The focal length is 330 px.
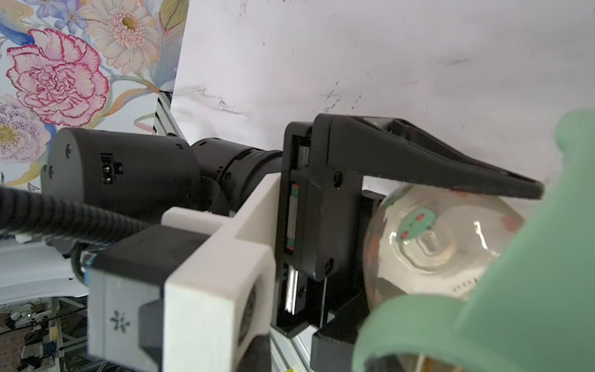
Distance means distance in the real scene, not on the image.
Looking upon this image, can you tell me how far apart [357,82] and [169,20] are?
1.493ft

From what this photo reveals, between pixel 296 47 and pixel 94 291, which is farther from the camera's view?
pixel 296 47

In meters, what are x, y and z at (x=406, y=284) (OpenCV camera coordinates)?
(0.044, 0.036, 0.132)

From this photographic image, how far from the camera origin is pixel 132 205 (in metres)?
0.159

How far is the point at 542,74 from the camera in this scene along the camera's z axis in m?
0.167

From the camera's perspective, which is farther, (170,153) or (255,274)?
(170,153)

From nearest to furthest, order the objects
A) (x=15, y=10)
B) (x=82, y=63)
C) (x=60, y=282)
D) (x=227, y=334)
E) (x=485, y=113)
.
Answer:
(x=227, y=334)
(x=485, y=113)
(x=60, y=282)
(x=15, y=10)
(x=82, y=63)

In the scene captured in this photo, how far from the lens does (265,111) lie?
37.0cm

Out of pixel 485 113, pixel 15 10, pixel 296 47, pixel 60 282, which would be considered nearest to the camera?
pixel 485 113

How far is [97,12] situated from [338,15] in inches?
17.25

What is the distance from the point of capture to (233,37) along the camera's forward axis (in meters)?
0.414

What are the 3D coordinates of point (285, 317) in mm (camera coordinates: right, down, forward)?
(-5, 58, 165)

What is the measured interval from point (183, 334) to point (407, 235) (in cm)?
8.8

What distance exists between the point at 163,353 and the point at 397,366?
5.6cm

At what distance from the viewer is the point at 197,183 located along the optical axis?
0.188 meters

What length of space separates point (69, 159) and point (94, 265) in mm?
86

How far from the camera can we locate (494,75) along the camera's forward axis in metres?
0.185

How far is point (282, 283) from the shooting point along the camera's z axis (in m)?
0.161

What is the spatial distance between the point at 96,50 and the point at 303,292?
1.869 feet

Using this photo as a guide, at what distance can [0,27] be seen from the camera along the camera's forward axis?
47.5 centimetres

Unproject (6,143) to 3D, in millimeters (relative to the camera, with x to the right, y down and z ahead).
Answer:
(-473, -66, 570)

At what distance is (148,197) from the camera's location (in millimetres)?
166

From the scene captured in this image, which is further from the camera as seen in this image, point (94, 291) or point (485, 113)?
point (485, 113)
